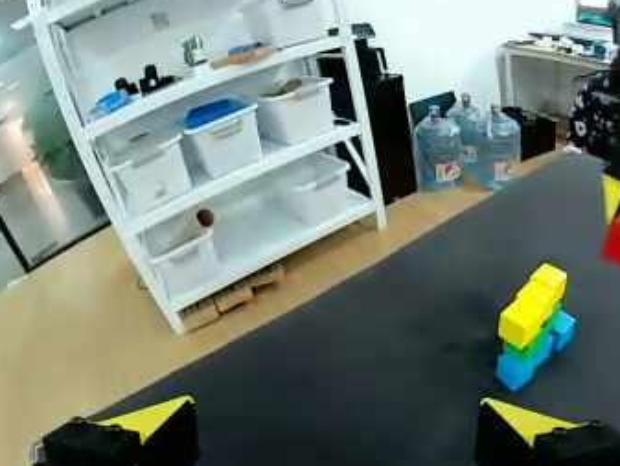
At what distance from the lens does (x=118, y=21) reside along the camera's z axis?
1406 millimetres

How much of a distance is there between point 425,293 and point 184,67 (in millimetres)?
1630

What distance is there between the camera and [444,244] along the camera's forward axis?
0.56 meters

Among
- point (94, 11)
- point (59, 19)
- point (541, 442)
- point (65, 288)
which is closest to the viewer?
point (541, 442)

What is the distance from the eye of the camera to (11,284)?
247.0 cm

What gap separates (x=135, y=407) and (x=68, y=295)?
7.037ft

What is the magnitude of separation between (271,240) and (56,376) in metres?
1.29

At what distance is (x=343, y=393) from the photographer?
1.267 ft

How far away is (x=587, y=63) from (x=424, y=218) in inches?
56.74

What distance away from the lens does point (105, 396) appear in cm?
137.9

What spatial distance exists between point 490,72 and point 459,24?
1.486 feet

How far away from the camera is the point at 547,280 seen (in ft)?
1.08

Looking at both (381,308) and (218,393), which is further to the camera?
(381,308)

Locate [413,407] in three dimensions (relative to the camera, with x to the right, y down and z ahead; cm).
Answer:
(10.2, 17.4, 34.9)

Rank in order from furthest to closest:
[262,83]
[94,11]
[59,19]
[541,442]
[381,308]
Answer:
[262,83]
[94,11]
[59,19]
[381,308]
[541,442]

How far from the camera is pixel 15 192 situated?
2.33 metres

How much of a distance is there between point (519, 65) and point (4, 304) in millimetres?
4251

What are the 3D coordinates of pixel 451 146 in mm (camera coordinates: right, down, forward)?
(756, -477, 1962)

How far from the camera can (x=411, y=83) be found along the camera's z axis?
7.138 feet

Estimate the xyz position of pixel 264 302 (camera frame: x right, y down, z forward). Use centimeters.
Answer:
(-20.3, 30.4, 167.2)

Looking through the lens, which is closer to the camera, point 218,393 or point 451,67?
point 218,393

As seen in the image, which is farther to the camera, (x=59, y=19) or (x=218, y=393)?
(x=59, y=19)

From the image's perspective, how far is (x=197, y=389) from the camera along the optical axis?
1.419 feet
